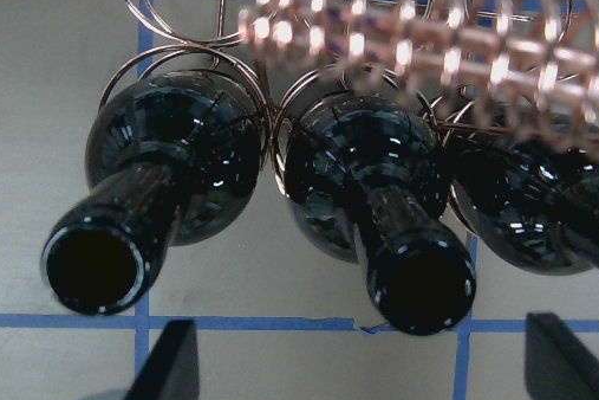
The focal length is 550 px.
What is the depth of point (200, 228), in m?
0.22
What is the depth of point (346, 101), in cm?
24.4
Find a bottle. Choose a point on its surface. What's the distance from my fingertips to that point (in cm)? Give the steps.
Where the fingertips would meet: pixel (358, 328), depth ≈ 16.0 cm
Bottle: pixel (174, 149), depth ≈ 19.0 cm
Forward = object depth - fingertip depth = 19.0 - 16.0 = 3.0 cm
Right of the fingertips ≈ -6.2 cm
Down from the fingertips ≈ -5.1 cm
Straight-line distance = sqrt(forward^2 + right^2 + down^2) = sqrt(3.0^2 + (-6.2)^2 + (-5.1)^2) = 8.6 cm
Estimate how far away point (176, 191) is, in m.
0.17
